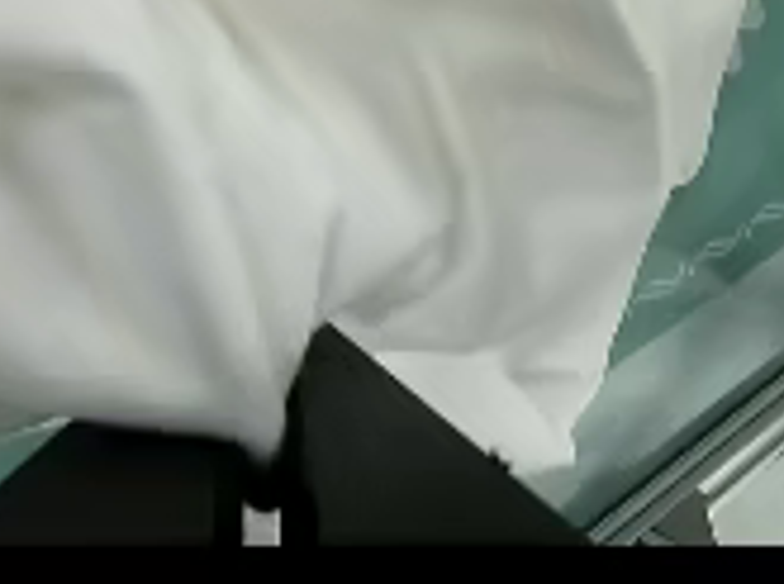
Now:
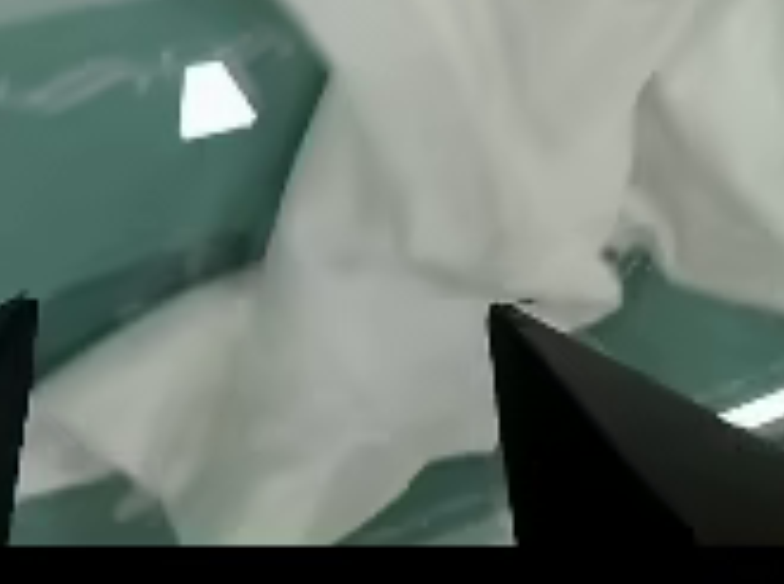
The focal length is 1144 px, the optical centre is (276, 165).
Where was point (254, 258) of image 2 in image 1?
out of view
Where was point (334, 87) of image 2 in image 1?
out of view
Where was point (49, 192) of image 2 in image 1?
out of view
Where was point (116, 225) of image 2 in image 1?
out of view
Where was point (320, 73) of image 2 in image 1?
out of view
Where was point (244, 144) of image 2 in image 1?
out of view
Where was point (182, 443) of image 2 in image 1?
out of view
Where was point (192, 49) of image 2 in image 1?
out of view
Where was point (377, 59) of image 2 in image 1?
out of view
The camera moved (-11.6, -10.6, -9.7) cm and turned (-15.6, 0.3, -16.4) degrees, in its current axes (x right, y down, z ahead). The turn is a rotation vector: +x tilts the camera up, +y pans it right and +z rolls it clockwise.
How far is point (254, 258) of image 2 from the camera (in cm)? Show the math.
Same point in image 1: out of view, so can't triangulate
Depth ≈ 29.1 cm
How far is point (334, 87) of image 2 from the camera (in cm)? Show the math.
Same point in image 1: out of view, so can't triangulate
Depth ≈ 27.1 cm
